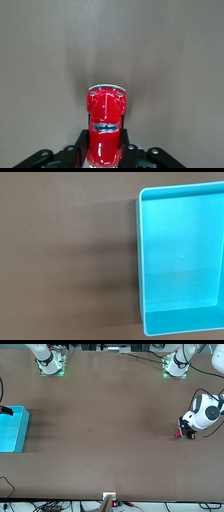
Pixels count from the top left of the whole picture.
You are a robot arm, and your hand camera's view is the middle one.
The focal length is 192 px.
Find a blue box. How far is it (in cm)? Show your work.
Position in the image: (140, 261)
Endpoints: (199, 184), (205, 330)
Span in pixels = √((205 − 199)² + (330 − 184)²) = 146 px
Actual span ≈ 32.3 cm
Distance = focal length × actual span ÷ span in pixels = 192 × 32.3 ÷ 146 = 42.5 cm
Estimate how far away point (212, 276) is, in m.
0.516
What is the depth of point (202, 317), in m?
0.497
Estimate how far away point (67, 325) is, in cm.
54.9
